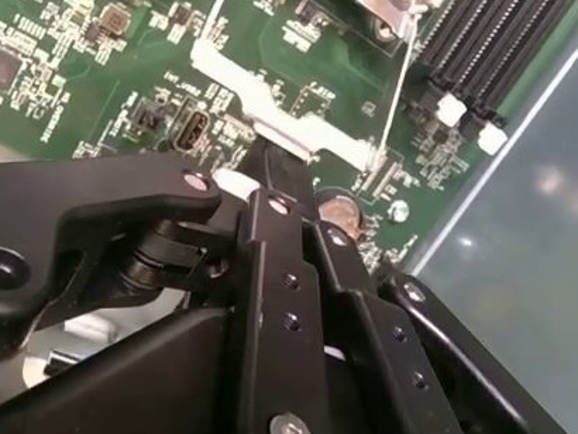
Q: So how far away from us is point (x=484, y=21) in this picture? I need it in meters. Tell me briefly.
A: About 0.190 meters from the camera.
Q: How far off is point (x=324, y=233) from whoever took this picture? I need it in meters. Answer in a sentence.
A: Its depth is about 0.125 meters.
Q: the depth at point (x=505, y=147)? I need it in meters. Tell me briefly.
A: 0.210 meters or so.
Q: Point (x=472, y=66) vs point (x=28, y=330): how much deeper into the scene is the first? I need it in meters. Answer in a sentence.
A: Point (x=472, y=66) sits 0.132 meters further back.
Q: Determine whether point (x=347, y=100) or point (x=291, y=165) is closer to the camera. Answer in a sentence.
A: Point (x=291, y=165) is nearer.
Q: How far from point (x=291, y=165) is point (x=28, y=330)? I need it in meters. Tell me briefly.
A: Around 0.096 meters.
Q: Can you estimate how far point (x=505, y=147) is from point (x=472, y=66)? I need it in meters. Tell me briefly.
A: About 0.033 meters, straight-line.
